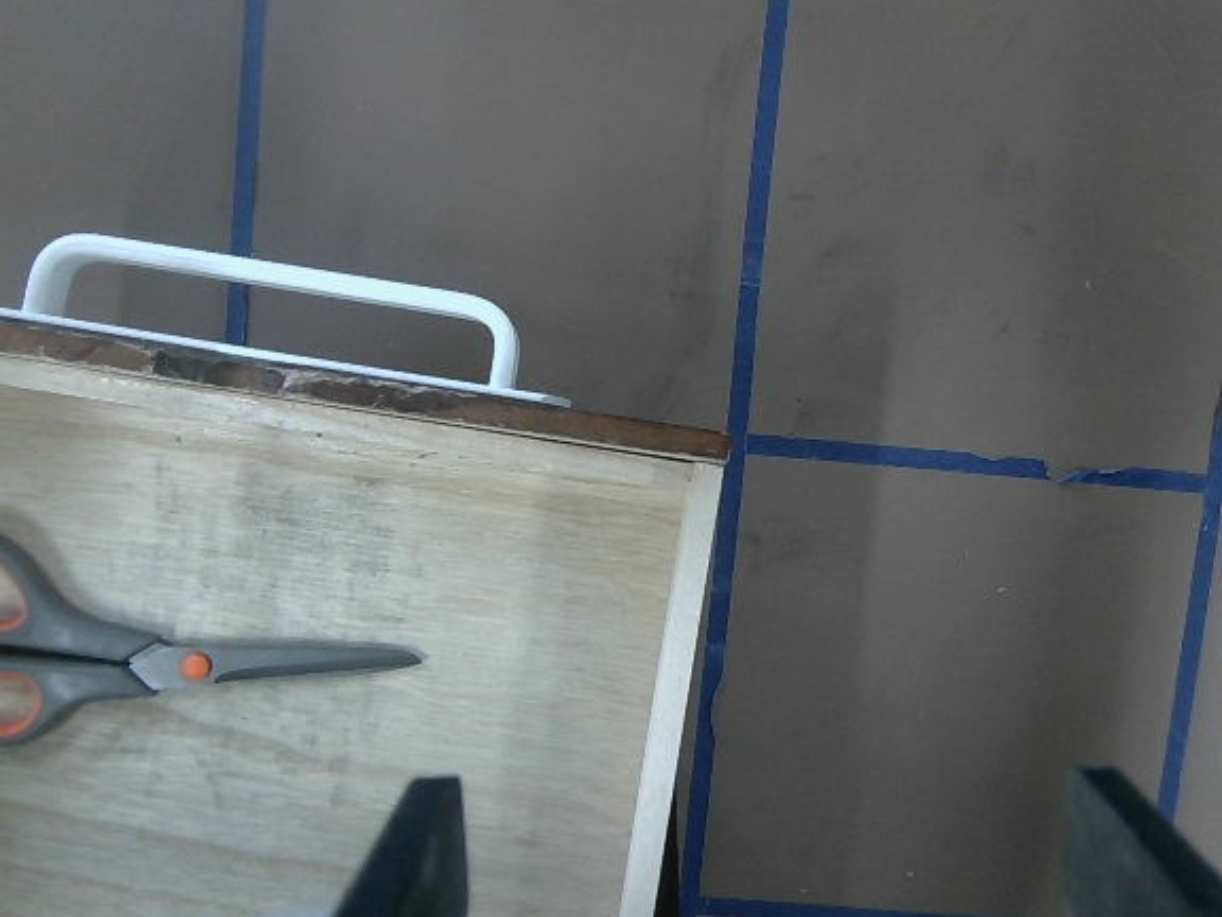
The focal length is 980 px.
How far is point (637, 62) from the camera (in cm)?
46.6
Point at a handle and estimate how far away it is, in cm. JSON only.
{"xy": [73, 251], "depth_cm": 32.9}
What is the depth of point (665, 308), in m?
0.477
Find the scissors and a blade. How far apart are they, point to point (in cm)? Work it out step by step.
Scissors: pixel (68, 659), depth ≈ 34.1 cm
Blade: pixel (166, 665), depth ≈ 34.3 cm
Difference across the image ≈ 3.4 cm
Depth difference = 34.3 - 34.1 = 0.2 cm
Total distance = √(difference across the image² + depth difference²) = √(3.4² + 0.2²) = 3.4 cm
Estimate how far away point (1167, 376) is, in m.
0.483
